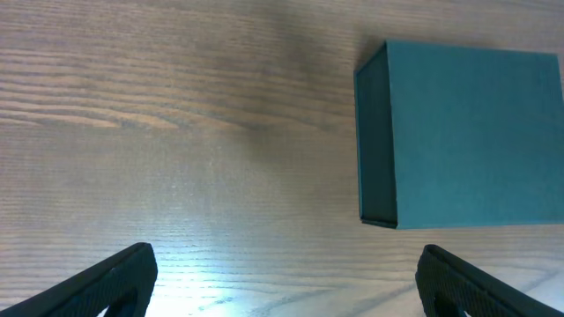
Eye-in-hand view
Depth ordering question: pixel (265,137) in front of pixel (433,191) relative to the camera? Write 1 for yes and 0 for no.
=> 0
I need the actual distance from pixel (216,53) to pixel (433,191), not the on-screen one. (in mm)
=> 275 millimetres
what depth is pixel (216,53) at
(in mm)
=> 333 millimetres
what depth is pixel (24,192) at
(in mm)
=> 282 millimetres
